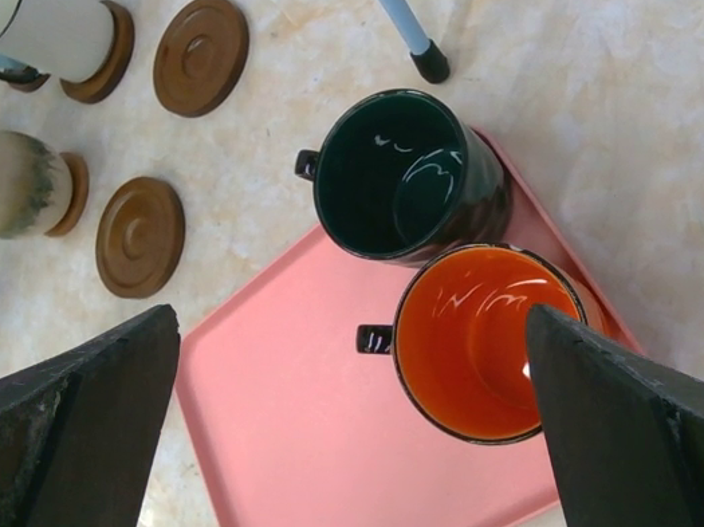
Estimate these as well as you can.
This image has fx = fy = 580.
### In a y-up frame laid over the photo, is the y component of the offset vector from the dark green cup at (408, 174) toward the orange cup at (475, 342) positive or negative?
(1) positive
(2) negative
2

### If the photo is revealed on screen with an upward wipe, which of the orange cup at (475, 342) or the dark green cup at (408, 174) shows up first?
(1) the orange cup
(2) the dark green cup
1

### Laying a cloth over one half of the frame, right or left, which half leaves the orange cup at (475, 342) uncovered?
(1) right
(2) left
2

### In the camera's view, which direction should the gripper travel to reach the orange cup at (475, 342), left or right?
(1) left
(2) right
2

